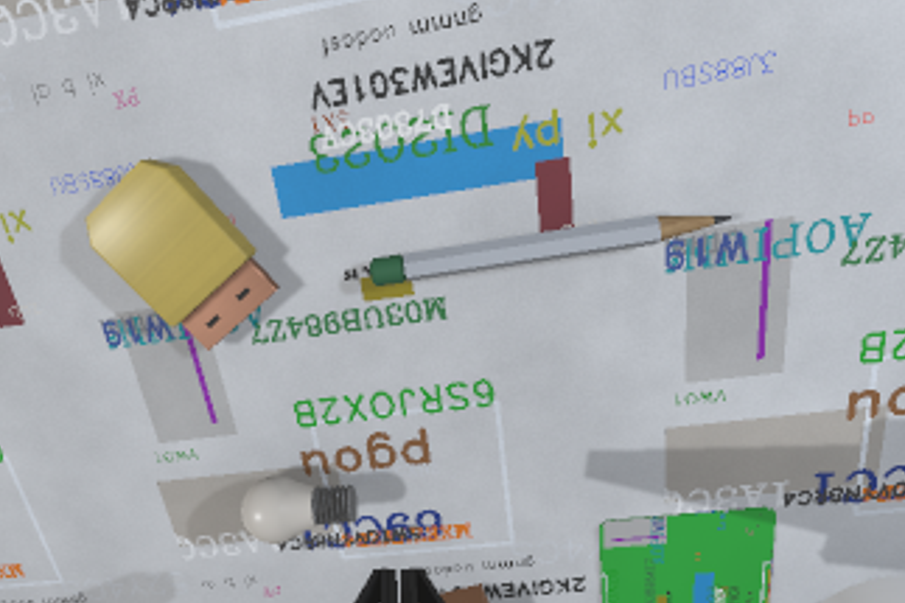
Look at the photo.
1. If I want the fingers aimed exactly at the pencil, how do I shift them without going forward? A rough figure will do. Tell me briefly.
Adjust 4 cm right and 7 cm up.
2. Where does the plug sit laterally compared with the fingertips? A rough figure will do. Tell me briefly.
Around 6 cm left.
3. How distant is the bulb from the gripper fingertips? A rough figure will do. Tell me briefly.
Looks like 5 cm.
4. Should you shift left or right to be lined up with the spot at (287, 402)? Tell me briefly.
Left.
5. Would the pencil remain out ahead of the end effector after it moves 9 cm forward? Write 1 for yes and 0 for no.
0
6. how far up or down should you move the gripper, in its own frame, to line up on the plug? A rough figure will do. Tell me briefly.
Should be 6 cm up.
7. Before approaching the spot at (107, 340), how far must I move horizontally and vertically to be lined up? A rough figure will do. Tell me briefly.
Move the gripper 9 cm left and 3 cm up.
